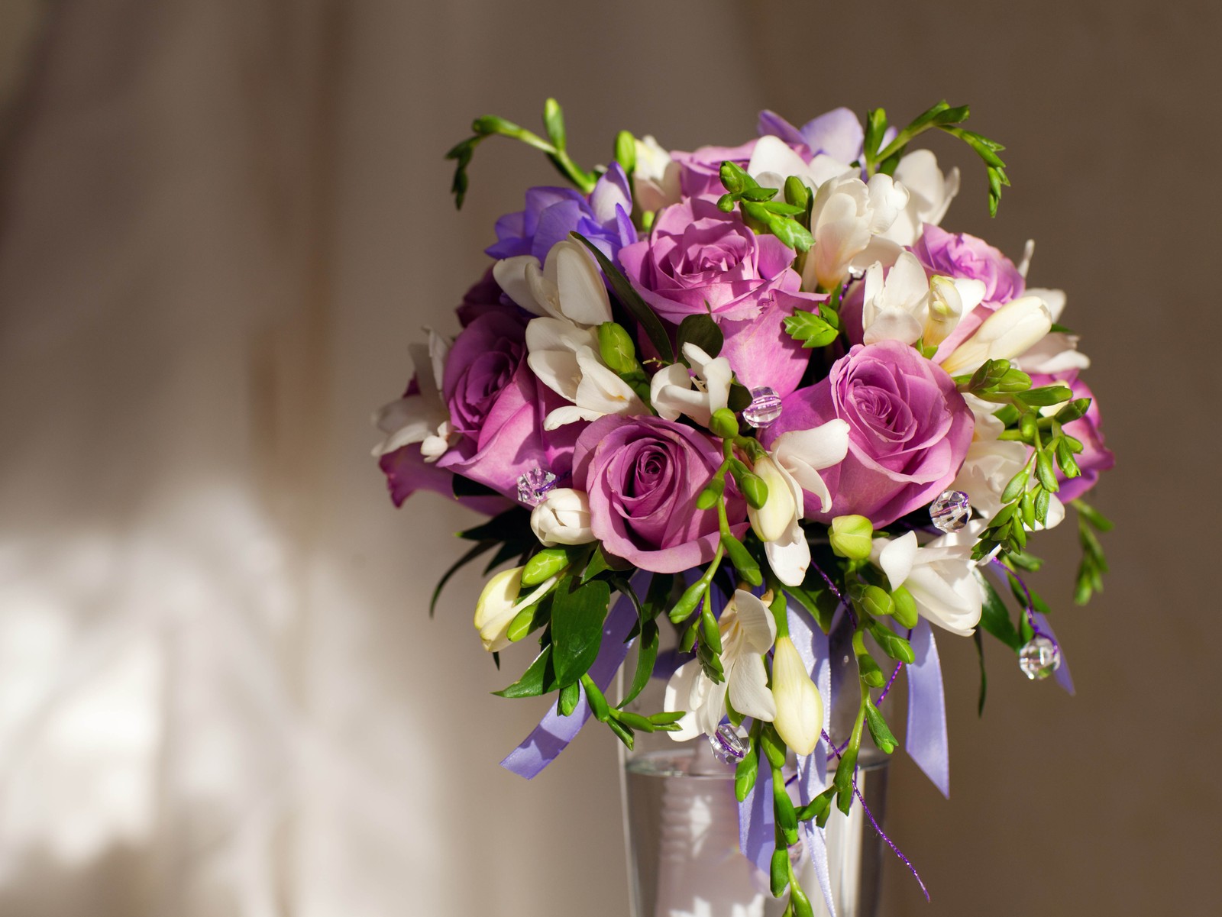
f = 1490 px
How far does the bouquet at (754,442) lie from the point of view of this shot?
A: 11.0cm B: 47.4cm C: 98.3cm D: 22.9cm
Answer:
B: 47.4cm
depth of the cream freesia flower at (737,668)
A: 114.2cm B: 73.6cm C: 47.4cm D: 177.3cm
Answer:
C: 47.4cm
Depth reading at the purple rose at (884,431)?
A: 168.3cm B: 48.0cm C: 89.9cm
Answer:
B: 48.0cm
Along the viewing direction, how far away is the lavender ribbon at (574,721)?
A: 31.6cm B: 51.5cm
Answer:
B: 51.5cm
